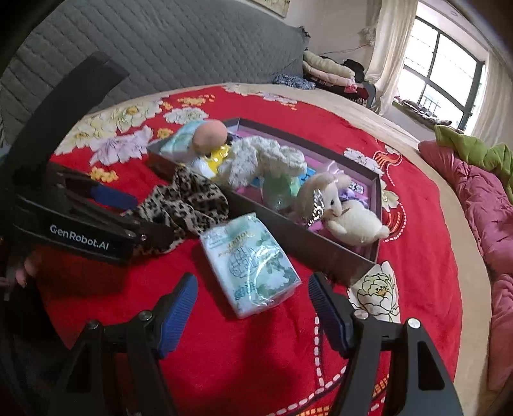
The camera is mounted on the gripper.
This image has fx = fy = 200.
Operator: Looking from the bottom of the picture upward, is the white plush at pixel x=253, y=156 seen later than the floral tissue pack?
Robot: yes
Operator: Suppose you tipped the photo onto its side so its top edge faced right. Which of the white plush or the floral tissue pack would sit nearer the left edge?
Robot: the floral tissue pack
